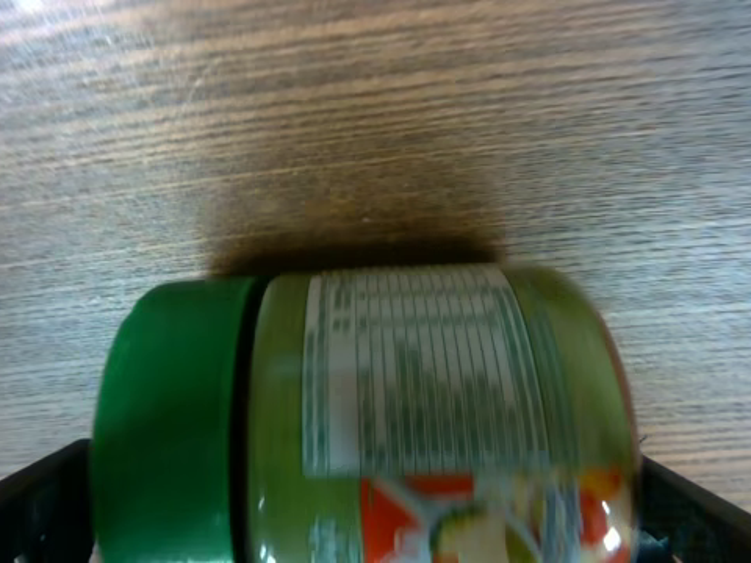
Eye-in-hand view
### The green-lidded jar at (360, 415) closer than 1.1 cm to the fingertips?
no

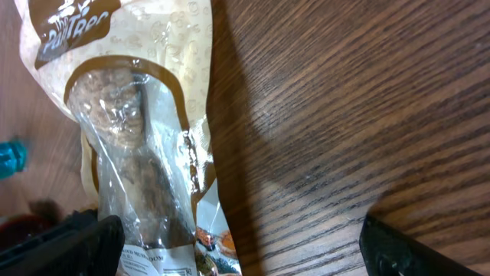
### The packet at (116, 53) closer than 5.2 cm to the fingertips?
no

